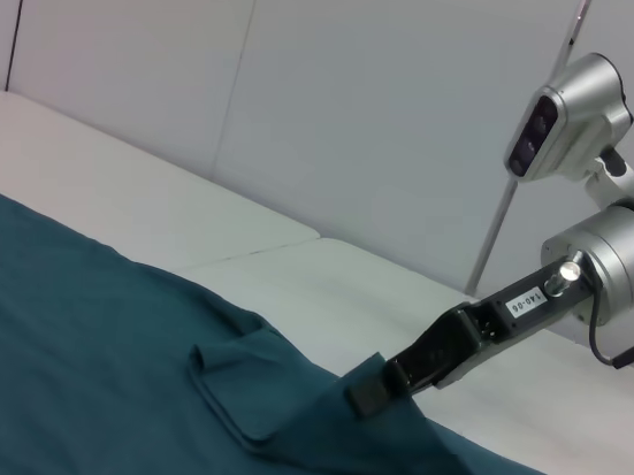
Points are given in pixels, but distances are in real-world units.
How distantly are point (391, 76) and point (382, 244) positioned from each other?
202 mm

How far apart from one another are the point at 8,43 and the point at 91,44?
14.6 centimetres

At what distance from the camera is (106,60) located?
101.6 centimetres

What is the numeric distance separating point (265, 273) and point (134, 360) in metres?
0.258

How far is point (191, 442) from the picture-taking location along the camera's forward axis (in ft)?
1.216

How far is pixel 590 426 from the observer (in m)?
0.565

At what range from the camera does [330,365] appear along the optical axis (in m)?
0.524

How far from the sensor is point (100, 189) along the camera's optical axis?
768 mm

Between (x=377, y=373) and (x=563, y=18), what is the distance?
0.517 metres

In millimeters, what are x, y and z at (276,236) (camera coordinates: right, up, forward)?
(-47, 1, 812)

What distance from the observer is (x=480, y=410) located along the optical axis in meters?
0.531

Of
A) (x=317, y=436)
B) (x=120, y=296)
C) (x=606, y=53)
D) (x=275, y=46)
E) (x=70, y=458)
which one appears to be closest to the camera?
(x=70, y=458)

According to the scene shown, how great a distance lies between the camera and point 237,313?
0.513 metres

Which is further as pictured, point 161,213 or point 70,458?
point 161,213

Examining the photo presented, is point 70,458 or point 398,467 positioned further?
point 398,467

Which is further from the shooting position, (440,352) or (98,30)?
(98,30)

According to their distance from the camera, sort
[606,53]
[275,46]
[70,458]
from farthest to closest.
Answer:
1. [275,46]
2. [606,53]
3. [70,458]

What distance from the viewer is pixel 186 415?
0.393 m

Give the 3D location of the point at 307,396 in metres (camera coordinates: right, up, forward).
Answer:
(-0.006, -0.102, 0.448)

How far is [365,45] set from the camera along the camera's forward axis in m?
0.849

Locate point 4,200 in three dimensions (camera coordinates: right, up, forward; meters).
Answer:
(-0.276, 0.032, 0.622)

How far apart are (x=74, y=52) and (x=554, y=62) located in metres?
0.672

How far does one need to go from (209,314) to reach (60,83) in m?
0.677
